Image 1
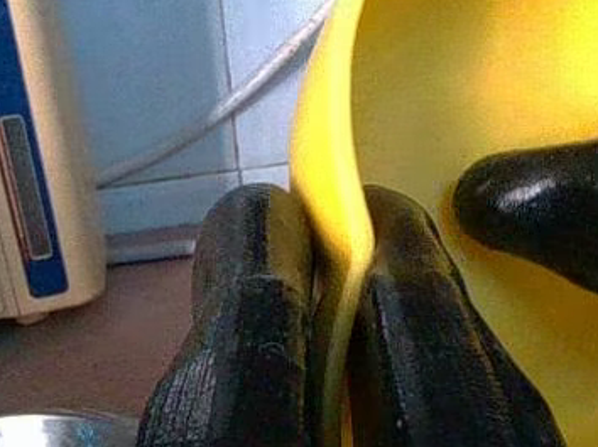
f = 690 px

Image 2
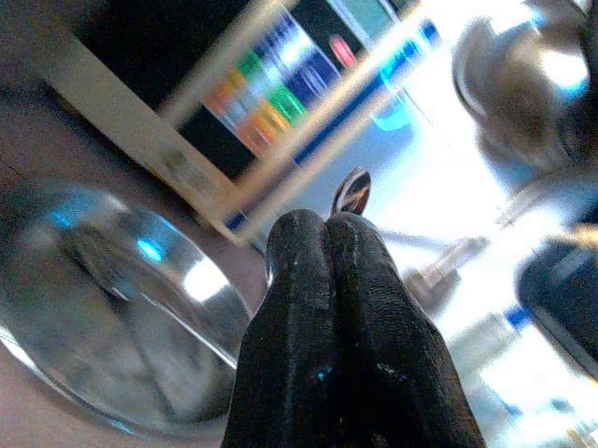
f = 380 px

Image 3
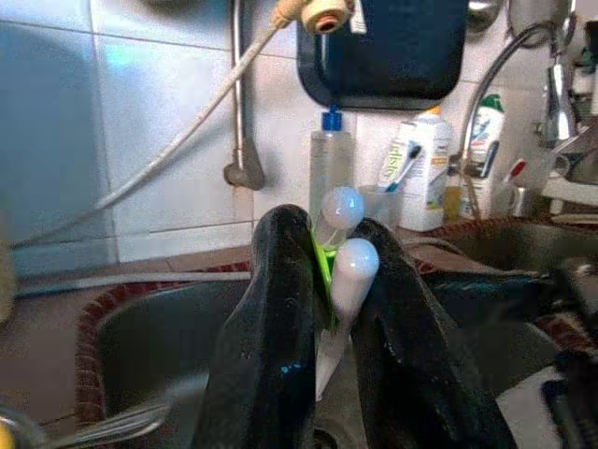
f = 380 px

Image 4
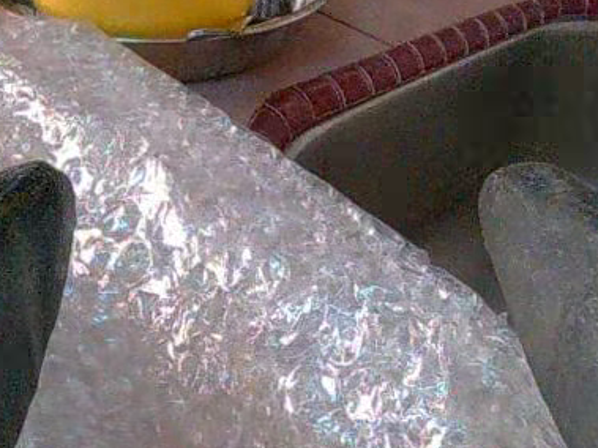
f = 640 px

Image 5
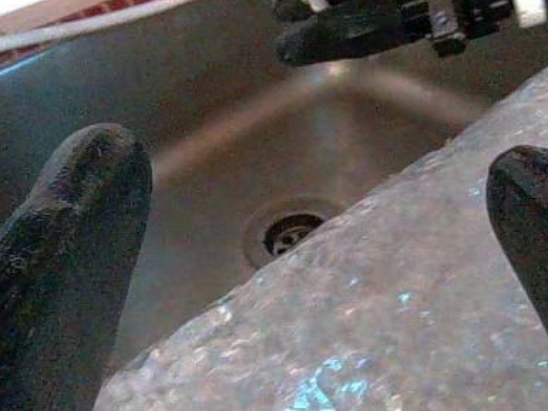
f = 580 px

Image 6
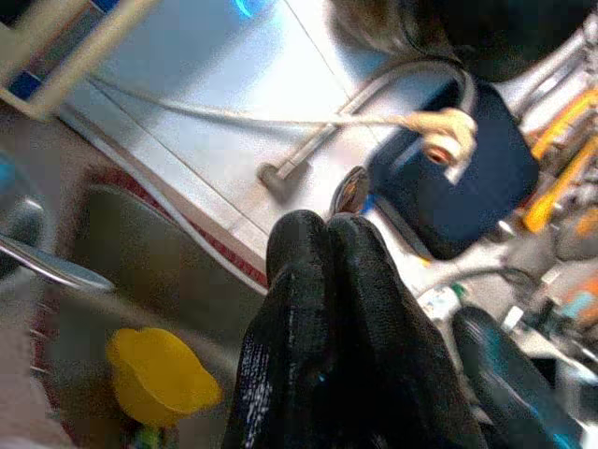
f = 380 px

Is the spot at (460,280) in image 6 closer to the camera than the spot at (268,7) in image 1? no
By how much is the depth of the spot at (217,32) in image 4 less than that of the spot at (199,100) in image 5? 244 millimeters
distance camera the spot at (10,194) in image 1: 307 millimeters
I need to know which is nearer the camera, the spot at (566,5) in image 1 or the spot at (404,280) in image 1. the spot at (404,280) in image 1
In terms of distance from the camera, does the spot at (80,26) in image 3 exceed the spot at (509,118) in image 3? no
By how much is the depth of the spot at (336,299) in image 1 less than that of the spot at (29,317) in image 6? 109 millimeters
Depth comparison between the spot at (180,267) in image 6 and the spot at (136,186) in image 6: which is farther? the spot at (180,267) in image 6
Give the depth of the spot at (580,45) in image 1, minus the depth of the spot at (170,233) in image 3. -366 millimeters
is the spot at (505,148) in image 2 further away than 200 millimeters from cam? yes
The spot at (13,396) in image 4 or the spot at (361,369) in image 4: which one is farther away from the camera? the spot at (361,369) in image 4
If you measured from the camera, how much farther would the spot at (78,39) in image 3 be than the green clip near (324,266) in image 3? 343 millimeters
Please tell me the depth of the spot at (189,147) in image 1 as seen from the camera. 486 millimeters
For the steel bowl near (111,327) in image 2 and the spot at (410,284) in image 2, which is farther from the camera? the spot at (410,284) in image 2
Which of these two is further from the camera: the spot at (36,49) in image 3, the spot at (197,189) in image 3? the spot at (197,189) in image 3
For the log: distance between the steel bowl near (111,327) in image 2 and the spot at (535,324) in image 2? 619 millimeters
